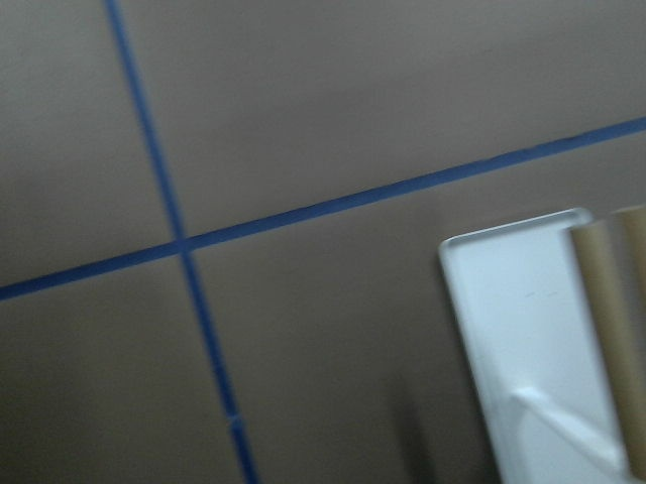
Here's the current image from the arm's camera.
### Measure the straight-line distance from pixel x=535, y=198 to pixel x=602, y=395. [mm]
151mm

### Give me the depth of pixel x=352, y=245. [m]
0.348m

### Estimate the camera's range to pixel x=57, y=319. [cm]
35.5cm

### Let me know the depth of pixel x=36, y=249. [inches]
14.0in

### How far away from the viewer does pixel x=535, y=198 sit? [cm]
34.5cm

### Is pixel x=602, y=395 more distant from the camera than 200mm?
yes

